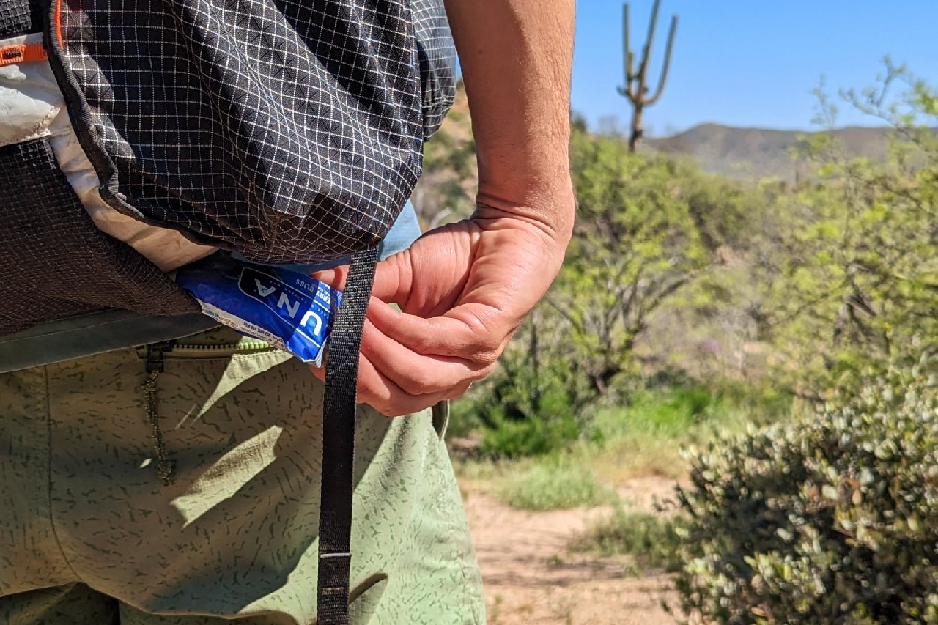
The shorts zipper is approximately 0.7 cm in width.
From where the picture was taken, the blue bar wrapper is about 63.2 cm away.
